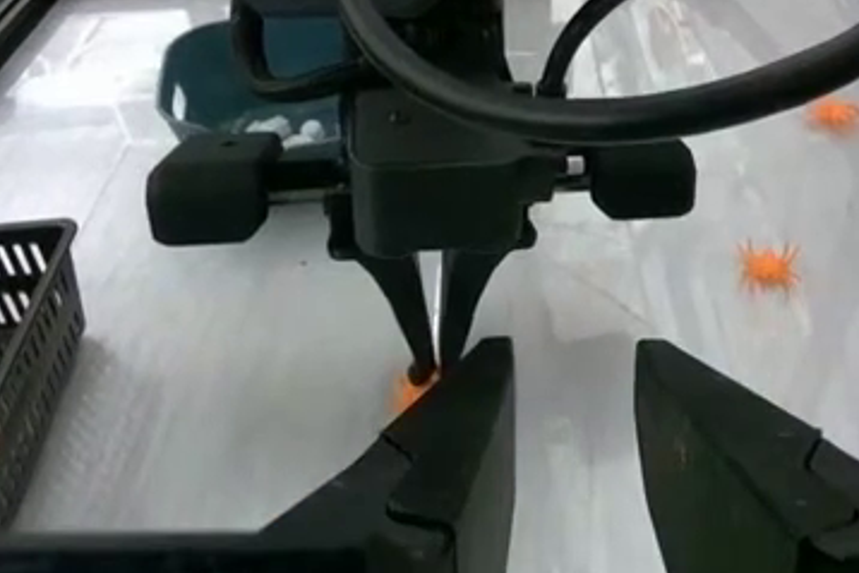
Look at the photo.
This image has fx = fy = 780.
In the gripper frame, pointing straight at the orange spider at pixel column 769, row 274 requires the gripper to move down.
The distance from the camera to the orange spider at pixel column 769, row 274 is 35.2 centimetres.
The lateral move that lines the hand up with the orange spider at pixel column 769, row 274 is 10.8 centimetres to the right.
